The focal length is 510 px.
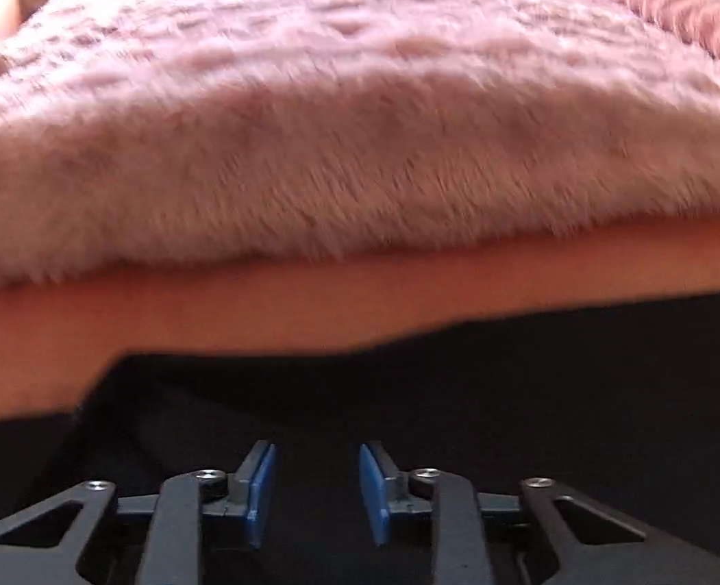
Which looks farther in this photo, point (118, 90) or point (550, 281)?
point (550, 281)

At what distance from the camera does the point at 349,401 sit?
0.240 m

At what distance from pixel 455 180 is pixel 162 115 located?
16.7 cm

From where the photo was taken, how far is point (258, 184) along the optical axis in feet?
0.873

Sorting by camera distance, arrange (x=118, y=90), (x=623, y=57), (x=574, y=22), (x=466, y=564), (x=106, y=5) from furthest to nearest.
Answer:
(x=106, y=5)
(x=574, y=22)
(x=623, y=57)
(x=118, y=90)
(x=466, y=564)

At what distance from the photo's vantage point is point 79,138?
240 mm

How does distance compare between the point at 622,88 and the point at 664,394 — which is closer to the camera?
the point at 664,394

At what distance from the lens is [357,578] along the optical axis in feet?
0.571

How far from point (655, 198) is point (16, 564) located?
1.272ft

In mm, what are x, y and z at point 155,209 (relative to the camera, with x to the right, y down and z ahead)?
(-108, -46, 256)

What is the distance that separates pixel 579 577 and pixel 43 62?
673 millimetres

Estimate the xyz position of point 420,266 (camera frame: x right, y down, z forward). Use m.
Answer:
(0.035, -0.015, 0.296)

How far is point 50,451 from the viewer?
213 mm

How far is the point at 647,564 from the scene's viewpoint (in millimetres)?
62

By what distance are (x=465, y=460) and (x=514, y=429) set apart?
30mm

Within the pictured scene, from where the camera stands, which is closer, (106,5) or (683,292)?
(683,292)

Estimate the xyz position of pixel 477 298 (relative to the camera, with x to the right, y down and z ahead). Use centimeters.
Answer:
(6.7, 0.3, 28.8)

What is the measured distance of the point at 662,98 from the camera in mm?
327

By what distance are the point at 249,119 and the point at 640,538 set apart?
0.832 ft

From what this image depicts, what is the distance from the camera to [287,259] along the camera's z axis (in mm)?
288

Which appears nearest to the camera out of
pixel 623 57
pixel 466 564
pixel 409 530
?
pixel 466 564

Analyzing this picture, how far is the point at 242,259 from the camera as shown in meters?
0.286

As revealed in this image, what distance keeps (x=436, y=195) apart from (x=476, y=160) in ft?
0.107
